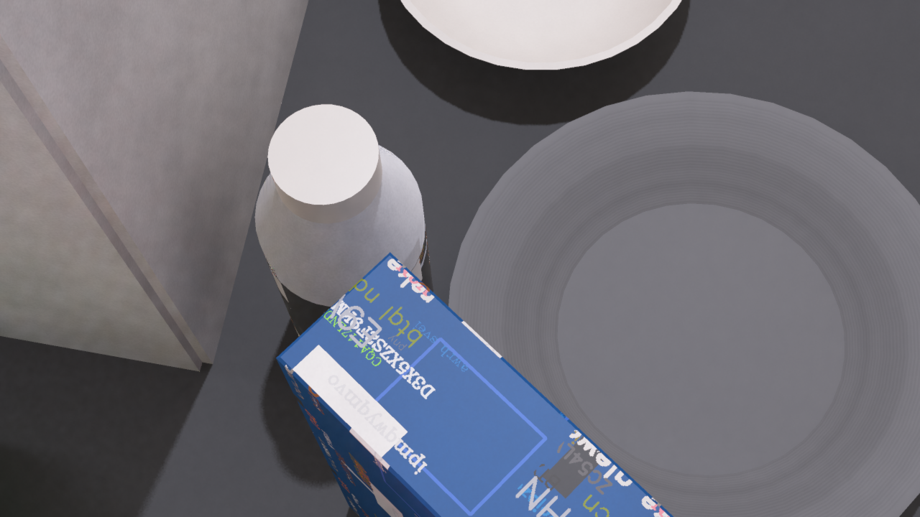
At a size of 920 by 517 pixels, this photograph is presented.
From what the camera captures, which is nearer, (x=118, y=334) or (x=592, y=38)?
(x=118, y=334)

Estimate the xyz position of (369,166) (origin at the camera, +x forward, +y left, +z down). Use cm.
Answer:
(37.6, 2.4, -2.5)

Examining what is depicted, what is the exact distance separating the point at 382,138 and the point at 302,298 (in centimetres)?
12.3

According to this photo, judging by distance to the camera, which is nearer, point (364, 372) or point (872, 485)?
point (364, 372)

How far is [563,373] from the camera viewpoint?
1.600 feet

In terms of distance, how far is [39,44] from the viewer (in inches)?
11.94

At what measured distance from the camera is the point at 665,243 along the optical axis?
50.5cm

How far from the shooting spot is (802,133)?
1.658 ft

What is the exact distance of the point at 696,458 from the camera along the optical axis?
0.476m

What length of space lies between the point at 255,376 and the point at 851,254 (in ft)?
0.706

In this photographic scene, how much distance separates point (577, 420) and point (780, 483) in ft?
0.233

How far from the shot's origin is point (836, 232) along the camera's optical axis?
499mm

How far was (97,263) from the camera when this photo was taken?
0.401 m

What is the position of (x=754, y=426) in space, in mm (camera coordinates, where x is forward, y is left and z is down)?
(479, -101, 58)

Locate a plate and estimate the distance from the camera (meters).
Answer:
(712,303), 0.496 meters

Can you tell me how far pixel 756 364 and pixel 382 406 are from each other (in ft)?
0.699

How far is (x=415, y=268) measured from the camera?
42.5 centimetres

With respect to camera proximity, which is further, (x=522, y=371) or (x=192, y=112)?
(x=522, y=371)
